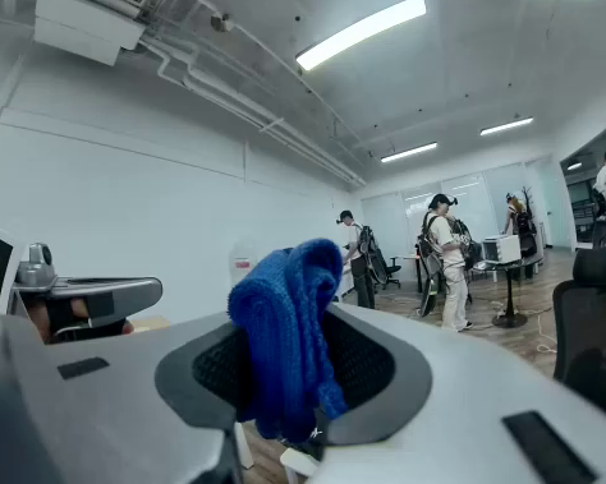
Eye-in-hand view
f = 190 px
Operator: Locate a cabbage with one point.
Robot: The camera can't see the cabbage from here.
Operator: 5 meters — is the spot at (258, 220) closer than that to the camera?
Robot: Yes.
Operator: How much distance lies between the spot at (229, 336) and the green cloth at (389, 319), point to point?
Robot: I'd need a view that shows the green cloth, and this one doesn't.
